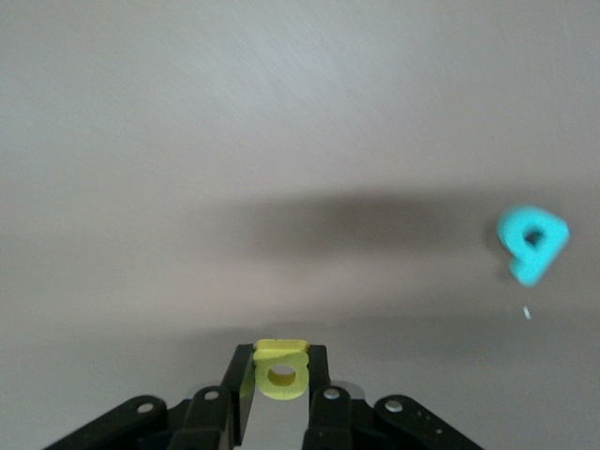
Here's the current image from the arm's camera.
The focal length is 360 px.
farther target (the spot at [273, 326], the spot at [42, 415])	spot at [42, 415]
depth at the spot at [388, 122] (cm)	16.2
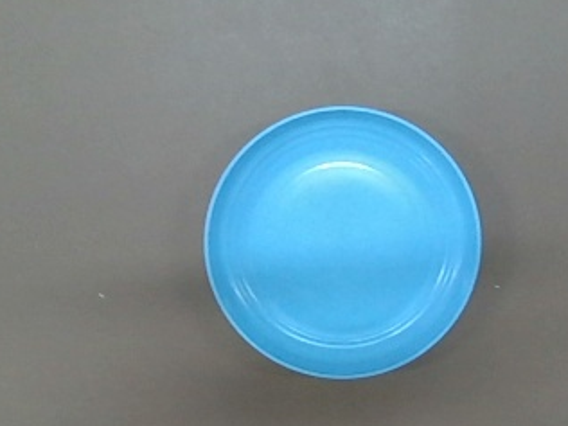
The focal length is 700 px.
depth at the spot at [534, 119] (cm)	50.2
